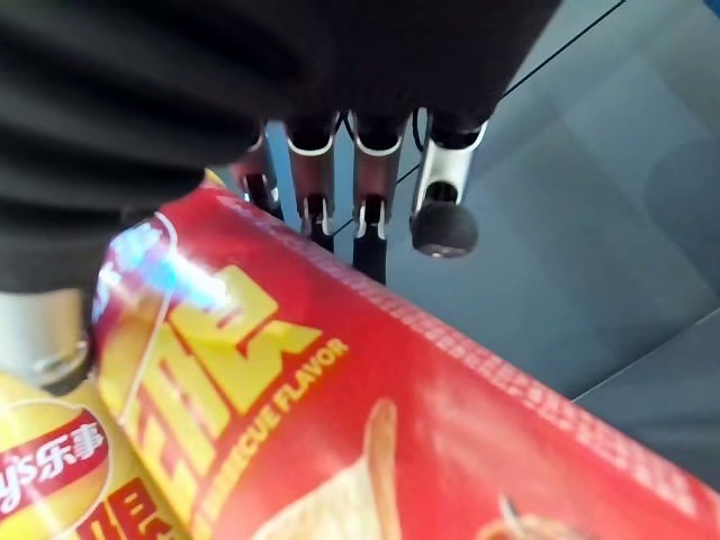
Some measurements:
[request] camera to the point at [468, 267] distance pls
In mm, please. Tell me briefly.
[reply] Looks like 393 millimetres.
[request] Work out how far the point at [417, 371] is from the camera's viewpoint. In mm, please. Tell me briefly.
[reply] It's roughly 65 millimetres from the lens.
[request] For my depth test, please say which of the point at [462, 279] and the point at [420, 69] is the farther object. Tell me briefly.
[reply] The point at [462, 279] is deeper.
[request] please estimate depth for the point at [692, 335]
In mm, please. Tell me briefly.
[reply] I'd say 355 millimetres.
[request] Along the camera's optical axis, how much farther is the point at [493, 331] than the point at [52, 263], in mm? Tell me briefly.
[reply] The point at [493, 331] sits 330 millimetres further back.
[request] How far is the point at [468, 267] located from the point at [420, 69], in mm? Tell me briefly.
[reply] About 355 millimetres apart.
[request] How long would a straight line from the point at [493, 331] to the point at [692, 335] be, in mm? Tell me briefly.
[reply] 189 millimetres or so.
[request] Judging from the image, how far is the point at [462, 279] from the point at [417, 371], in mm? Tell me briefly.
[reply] That's roughly 352 millimetres.
